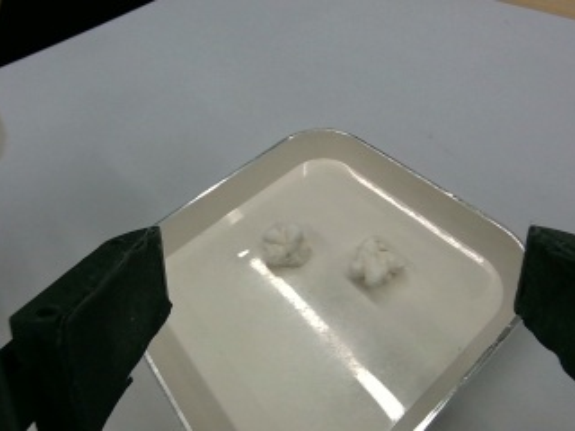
Depth estimate for the point at (424,38), please. Answer: about 0.308 m
What's the distance between the tray at (221,189) and the point at (96,133)? Answer: about 0.147 m
How far does the camera sit from the tray at (221,189)? Answer: about 0.217 m
how far is the point at (160,29) from the point at (424,38) in real life Answer: about 0.263 m
Figure out whether the point at (507,166) or the point at (408,385) is nearer the camera. Answer: the point at (408,385)
